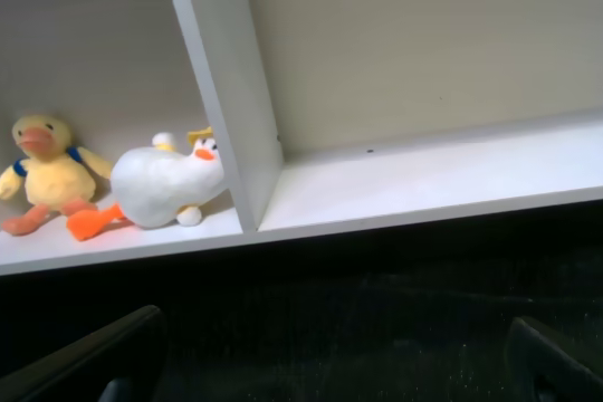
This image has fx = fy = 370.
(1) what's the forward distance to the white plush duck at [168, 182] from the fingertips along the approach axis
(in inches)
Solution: Approximately 9 in.
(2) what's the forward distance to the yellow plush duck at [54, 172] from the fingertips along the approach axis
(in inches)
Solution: Approximately 11 in.
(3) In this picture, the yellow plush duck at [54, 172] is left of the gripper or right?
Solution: Left.
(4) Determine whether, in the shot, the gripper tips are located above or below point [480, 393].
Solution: Above.
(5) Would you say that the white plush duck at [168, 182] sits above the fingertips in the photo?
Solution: Yes.
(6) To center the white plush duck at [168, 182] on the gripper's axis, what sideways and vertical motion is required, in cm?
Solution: 16 cm to the left, 6 cm down.
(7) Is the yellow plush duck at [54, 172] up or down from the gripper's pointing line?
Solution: Down.
